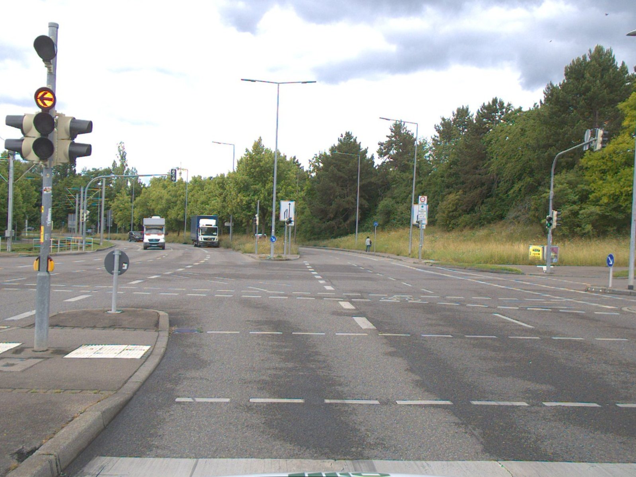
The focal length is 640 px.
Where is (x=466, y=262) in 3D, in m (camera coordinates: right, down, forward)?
(8.73, 1.37, 37.86)

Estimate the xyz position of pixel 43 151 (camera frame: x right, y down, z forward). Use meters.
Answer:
(-3.24, -0.98, 7.52)

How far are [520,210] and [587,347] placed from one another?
57686 mm

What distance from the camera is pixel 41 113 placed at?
7.81m

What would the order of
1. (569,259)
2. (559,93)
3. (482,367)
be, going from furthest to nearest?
1. (559,93)
2. (569,259)
3. (482,367)

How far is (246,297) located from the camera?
16.0 meters

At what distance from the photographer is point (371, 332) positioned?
10.4m

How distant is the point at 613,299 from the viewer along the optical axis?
17.7 meters

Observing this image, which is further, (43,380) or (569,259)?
(569,259)

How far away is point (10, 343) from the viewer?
27.5ft

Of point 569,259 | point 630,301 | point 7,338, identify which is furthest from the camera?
point 569,259

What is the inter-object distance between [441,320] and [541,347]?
3.03 m

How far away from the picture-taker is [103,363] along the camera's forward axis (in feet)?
24.0

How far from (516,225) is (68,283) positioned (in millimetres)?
51258

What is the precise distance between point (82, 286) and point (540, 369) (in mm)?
13939

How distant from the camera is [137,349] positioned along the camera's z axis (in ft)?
27.0

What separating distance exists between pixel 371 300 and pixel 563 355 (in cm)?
728

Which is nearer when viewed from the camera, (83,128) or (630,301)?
(83,128)

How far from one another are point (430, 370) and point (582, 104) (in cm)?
5070

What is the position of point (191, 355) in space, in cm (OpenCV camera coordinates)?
(-163, 143, 821)

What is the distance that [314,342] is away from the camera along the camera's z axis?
934cm

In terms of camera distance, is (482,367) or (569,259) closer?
(482,367)

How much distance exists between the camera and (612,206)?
158 feet
